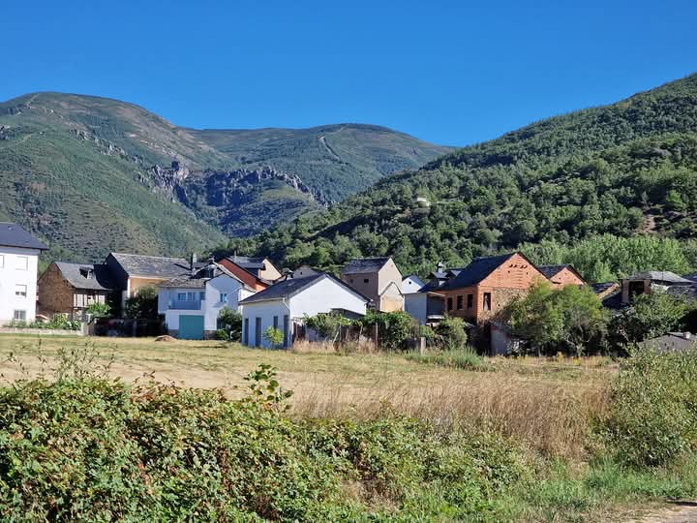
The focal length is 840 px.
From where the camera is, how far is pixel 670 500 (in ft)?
36.0

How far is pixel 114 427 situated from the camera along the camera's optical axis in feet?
25.1

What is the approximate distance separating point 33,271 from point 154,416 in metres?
69.7

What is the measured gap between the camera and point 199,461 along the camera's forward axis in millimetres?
8234

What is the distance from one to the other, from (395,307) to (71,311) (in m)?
31.3

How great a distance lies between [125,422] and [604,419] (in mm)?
9113

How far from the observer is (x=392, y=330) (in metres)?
45.1

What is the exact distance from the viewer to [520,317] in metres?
50.0

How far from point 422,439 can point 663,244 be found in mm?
69789

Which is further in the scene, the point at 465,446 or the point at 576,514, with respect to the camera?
the point at 465,446

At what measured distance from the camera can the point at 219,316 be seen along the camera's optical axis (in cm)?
6650

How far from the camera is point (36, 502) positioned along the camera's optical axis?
672 cm

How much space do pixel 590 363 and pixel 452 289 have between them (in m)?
24.4

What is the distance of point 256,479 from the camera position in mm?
8625

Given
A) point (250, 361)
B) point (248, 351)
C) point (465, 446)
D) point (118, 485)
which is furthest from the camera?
point (248, 351)

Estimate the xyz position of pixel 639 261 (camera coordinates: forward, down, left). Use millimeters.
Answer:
(73750, -43, -25670)

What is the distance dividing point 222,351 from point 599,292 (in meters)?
30.0

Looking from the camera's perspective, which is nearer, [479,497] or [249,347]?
[479,497]

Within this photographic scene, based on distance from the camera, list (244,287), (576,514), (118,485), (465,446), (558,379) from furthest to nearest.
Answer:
(244,287), (558,379), (465,446), (576,514), (118,485)

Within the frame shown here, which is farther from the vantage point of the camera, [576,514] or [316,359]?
[316,359]

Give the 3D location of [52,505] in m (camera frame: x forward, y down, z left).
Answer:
(6.84, 1.99, 2.42)

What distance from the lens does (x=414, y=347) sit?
45.0 metres

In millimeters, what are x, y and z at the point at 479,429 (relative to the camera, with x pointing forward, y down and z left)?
(12680, 2548, -1990)
